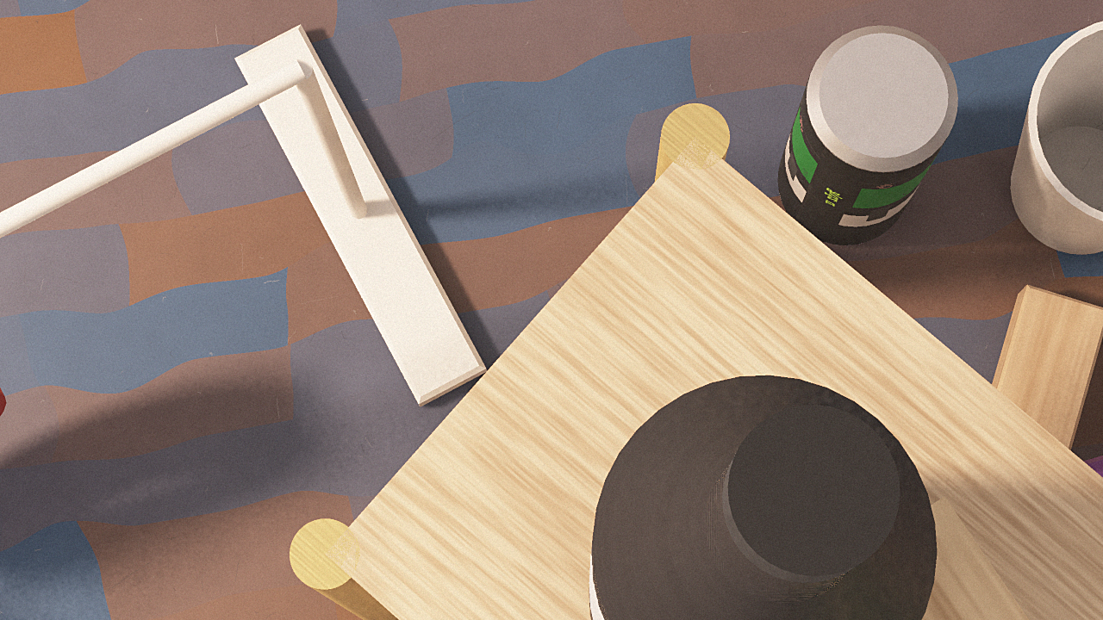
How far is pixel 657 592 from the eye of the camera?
0.51 meters

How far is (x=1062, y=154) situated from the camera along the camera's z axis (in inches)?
38.63

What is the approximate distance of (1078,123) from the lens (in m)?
0.98

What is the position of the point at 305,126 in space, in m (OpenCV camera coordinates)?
(-0.098, -0.074, 0.978)

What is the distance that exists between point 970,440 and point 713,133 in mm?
121

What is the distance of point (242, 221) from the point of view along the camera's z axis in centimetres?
98.4

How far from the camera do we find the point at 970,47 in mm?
994

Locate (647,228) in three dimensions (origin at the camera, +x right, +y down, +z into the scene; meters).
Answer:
(0.029, -0.025, 0.742)

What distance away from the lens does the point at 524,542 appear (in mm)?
726

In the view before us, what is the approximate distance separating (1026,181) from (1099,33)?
65mm

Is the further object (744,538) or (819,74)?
(819,74)

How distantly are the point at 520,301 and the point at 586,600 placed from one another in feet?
0.89

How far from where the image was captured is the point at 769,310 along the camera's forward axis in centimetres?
73.8

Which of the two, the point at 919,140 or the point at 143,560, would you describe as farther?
the point at 143,560

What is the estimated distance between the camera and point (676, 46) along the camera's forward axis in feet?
3.27

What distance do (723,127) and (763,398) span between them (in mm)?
233

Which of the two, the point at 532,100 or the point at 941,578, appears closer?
the point at 941,578
